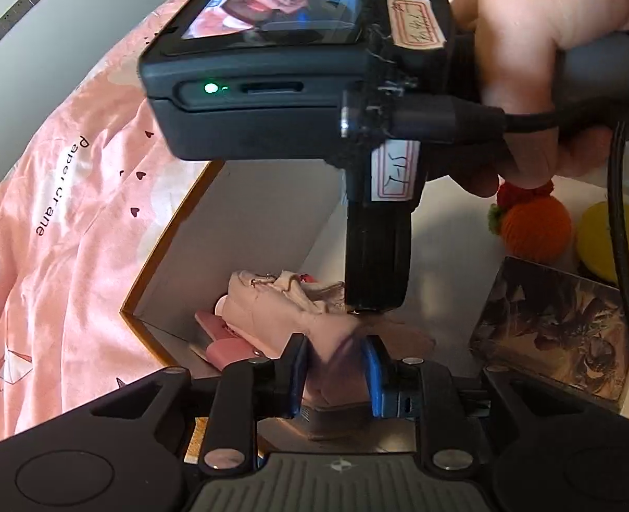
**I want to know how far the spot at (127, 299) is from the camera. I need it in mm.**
About 181 mm.

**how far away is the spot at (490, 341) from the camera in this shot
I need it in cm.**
Close to 16.7 cm.

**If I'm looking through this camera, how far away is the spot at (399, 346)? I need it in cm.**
Depth: 14.4 cm.

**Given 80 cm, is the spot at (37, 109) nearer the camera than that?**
No

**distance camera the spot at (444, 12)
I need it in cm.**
8.2 cm.

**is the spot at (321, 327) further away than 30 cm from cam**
No

